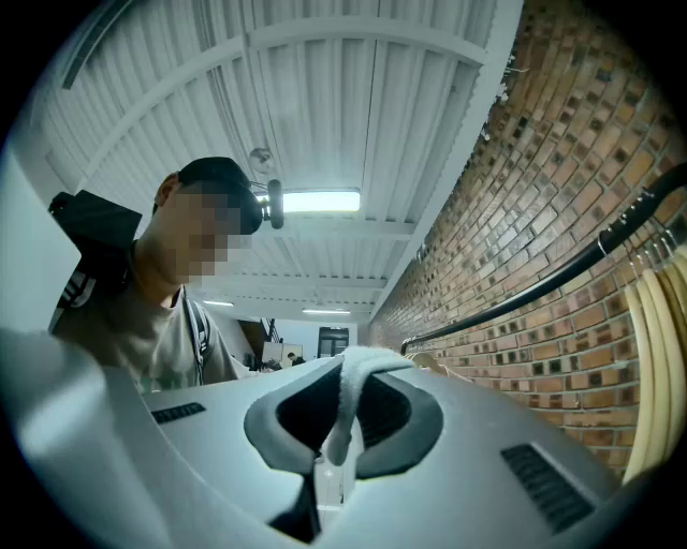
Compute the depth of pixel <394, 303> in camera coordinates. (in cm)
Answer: 234.3
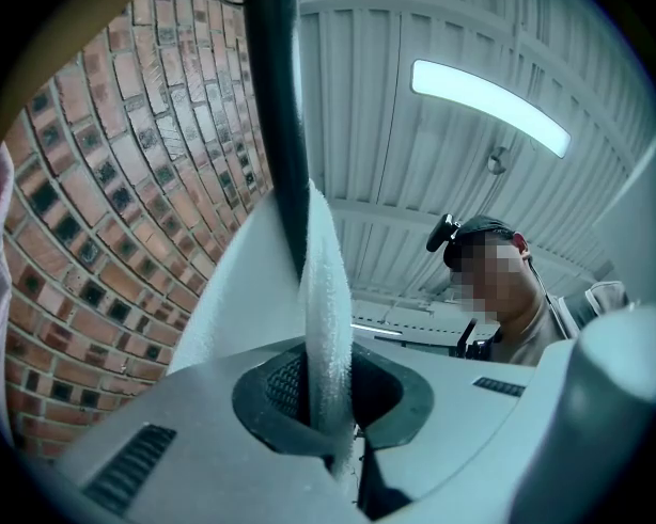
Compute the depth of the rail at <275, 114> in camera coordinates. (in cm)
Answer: 6.9
